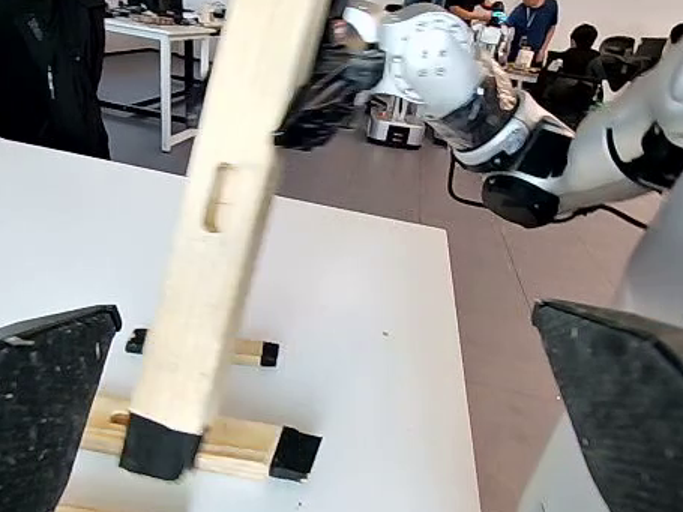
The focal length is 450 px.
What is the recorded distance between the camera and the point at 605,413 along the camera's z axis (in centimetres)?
7.5

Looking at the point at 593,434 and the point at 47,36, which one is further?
the point at 47,36

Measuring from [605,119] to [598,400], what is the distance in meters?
0.32

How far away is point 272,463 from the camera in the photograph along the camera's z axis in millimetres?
278

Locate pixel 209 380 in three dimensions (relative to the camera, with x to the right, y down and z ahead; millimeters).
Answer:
(-69, 65, 231)

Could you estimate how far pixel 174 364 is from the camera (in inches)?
9.15

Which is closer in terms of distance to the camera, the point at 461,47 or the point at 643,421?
the point at 643,421

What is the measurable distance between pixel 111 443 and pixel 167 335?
97 millimetres

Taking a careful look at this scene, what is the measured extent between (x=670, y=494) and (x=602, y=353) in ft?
0.07

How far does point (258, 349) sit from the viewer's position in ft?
1.25

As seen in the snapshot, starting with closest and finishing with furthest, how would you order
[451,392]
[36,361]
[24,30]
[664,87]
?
[36,361] < [664,87] < [451,392] < [24,30]

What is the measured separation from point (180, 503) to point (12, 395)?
238 mm

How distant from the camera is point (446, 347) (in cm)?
45.6

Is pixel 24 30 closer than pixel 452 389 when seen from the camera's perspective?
No

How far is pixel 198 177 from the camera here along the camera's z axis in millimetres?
237

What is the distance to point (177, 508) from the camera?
253 mm

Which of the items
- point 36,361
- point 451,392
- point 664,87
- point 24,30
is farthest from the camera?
point 24,30

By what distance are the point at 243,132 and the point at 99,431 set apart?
20.4cm

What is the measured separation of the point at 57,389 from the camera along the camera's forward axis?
7.1 cm

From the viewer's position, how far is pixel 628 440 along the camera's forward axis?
0.07 metres

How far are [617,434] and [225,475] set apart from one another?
0.861 feet

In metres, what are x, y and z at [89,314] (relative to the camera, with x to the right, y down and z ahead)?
(-0.048, 0.011, 0.083)

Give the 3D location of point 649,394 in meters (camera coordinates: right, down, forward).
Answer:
(0.043, 0.020, 0.067)
